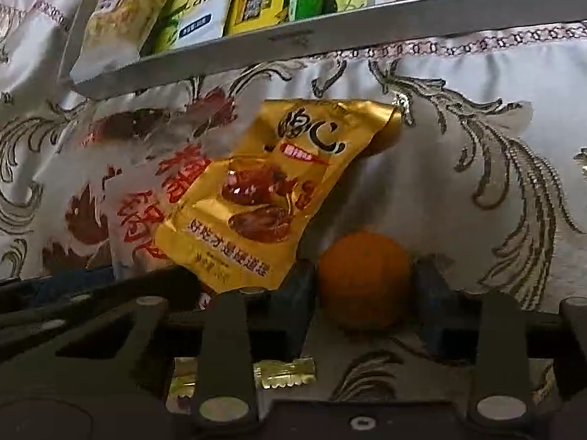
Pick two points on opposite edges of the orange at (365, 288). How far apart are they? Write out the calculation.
Physical size ~ 2.9 cm
Edges: (365, 231), (365, 330)
Size in the image = 330 - 231 = 99 px
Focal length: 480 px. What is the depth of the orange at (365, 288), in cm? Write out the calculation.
Depth = focal length * physical size / size in the image = 480 * 2.9 / 99 = 14.1 cm
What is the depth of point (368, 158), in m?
0.195
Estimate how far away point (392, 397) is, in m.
0.140
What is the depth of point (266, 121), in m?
0.210
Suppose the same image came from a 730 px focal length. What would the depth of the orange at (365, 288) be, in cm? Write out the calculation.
Depth = focal length * physical size / size in the image = 730 * 2.9 / 99 = 21.4 cm
